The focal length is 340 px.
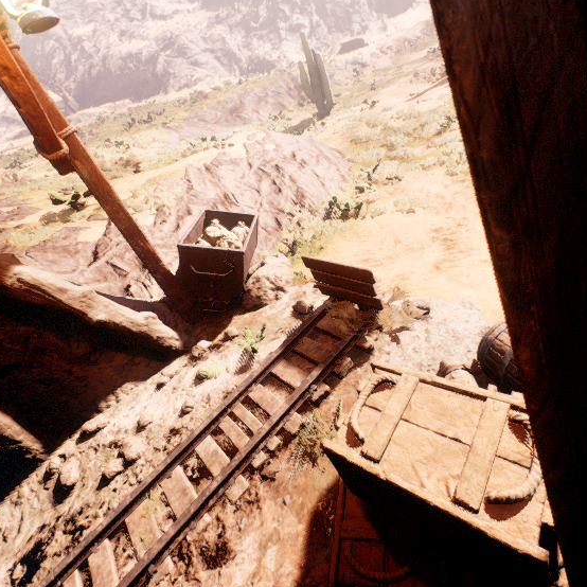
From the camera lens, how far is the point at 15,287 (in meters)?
3.96

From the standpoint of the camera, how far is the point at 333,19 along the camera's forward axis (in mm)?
39792

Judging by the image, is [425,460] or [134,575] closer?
[425,460]

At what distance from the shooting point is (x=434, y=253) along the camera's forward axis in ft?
17.8

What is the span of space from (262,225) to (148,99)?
46.9m

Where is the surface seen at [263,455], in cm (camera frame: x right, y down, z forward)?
(-28, 155, 334)

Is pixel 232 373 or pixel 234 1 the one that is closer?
pixel 232 373

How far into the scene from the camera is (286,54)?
132 ft

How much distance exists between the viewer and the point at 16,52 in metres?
3.61

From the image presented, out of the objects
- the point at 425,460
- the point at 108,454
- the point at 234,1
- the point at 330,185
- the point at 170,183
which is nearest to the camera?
the point at 425,460

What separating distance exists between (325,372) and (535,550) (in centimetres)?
258

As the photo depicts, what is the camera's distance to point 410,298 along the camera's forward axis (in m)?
4.55

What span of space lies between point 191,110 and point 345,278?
23927 mm

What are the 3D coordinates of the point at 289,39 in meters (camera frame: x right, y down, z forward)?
(-0.39, -31.59, 41.31)

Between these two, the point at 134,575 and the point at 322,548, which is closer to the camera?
the point at 322,548

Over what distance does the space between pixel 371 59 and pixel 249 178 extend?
2679 centimetres

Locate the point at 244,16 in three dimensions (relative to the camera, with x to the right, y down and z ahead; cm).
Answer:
(-665, -3795, 4566)

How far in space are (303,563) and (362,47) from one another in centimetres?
3697

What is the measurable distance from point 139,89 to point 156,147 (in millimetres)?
37128

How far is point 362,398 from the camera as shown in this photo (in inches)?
80.9

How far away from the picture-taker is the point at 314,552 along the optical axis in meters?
2.54

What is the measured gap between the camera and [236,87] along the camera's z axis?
28.8 meters

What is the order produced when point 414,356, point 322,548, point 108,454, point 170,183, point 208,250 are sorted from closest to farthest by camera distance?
point 322,548 → point 414,356 → point 108,454 → point 208,250 → point 170,183
